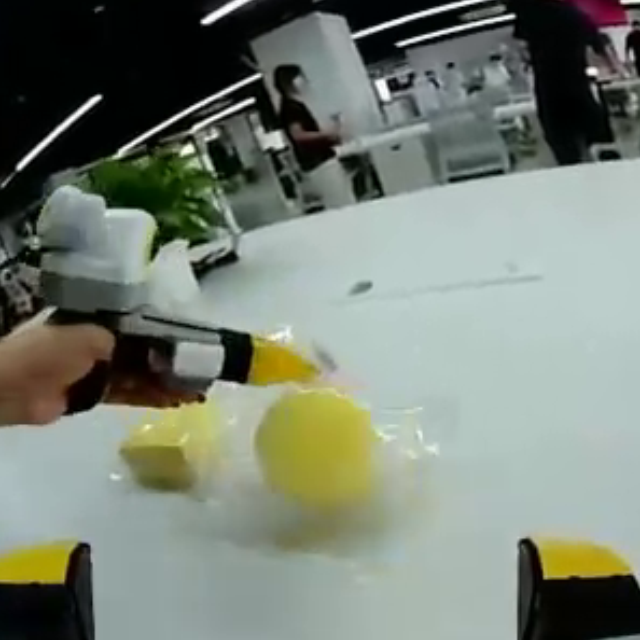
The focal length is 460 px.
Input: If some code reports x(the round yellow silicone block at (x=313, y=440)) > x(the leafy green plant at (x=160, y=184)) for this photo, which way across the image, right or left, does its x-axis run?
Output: right
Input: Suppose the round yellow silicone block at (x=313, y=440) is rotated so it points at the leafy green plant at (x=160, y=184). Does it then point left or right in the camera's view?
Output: left
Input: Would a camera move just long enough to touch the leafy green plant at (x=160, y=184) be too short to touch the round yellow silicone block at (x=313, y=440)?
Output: no
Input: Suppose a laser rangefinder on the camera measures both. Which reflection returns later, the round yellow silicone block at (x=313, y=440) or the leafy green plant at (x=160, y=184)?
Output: the leafy green plant
